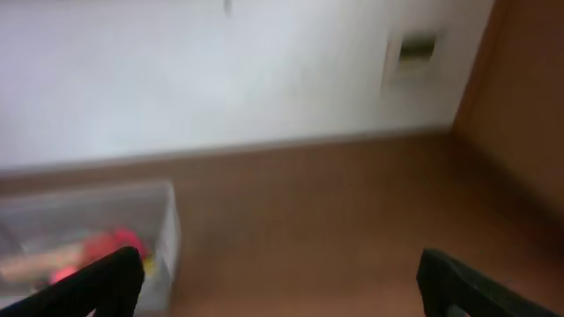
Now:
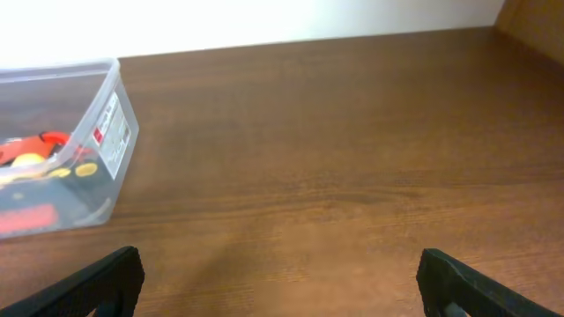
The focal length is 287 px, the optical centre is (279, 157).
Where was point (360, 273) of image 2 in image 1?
out of view
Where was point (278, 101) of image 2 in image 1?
[283, 202]
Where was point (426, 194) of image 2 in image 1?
[389, 286]
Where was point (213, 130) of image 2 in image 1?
[236, 230]
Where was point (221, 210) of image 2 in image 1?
[246, 301]
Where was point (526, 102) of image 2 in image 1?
[470, 202]
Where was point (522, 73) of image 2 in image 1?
[470, 173]
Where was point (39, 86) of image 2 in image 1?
[114, 204]
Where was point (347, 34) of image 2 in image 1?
[337, 134]
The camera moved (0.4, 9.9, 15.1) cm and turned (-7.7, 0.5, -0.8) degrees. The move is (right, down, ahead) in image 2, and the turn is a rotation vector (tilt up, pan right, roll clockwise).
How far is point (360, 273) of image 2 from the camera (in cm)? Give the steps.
Match in image 1: out of view, so can't triangulate
Depth by eye ≈ 24.7 cm
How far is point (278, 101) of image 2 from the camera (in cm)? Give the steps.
Match in image 1: (283, 202)
Lens distortion: small
With the camera's turn undone = (283, 202) rotated by (7.7, -0.5, 0.8) degrees = (280, 163)
Parallax in y = 163 − 101 = 62 px
Pixels from centre = 163 − 157 = 6 px
Depth = (focal length × move down − pixels from centre × move ahead) ÷ parallax = (287 × 9.9 − 6 × 15.1) ÷ 62 = (2841.3 − 90.6) ÷ 62 = 2750.7 ÷ 62 = 44.4 cm
